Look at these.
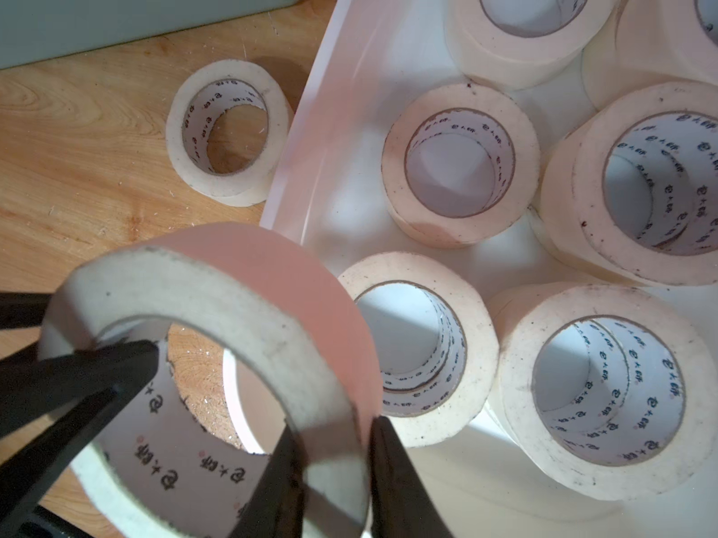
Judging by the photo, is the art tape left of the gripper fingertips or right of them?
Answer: right
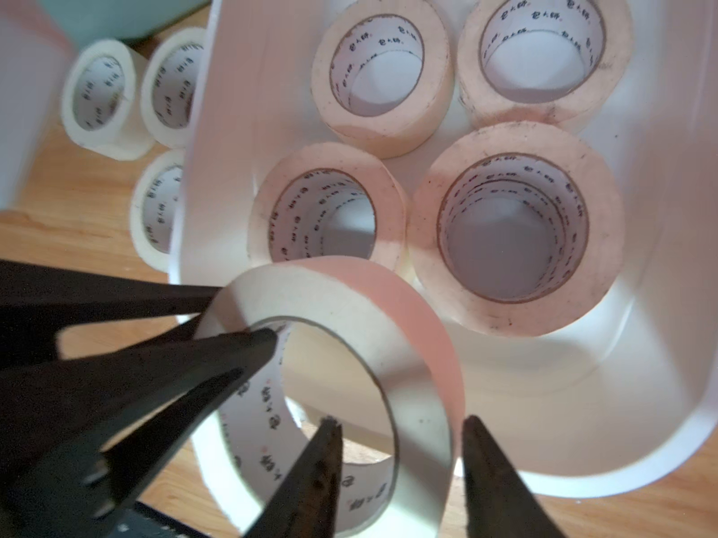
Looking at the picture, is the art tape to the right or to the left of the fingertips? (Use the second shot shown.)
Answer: left
